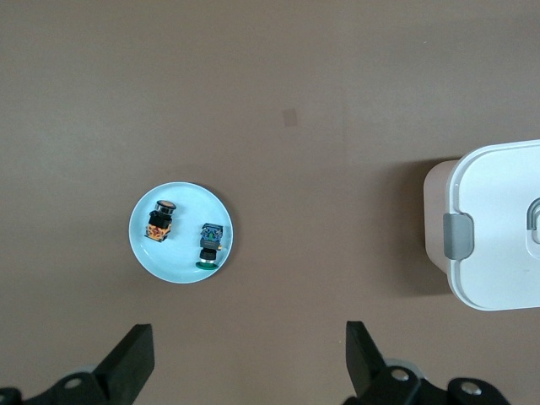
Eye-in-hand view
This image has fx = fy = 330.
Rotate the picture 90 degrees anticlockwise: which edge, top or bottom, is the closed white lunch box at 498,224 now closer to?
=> top
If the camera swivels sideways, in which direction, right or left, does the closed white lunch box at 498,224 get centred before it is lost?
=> right
